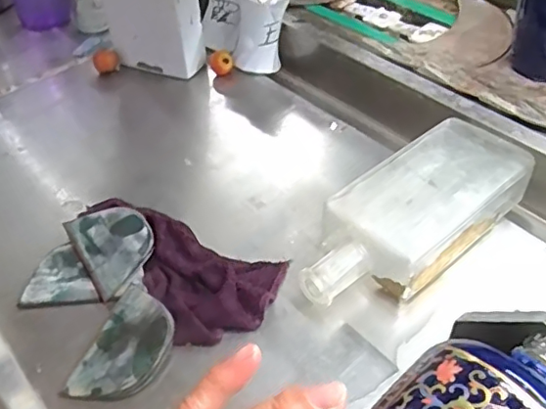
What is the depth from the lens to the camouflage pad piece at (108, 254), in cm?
45.9
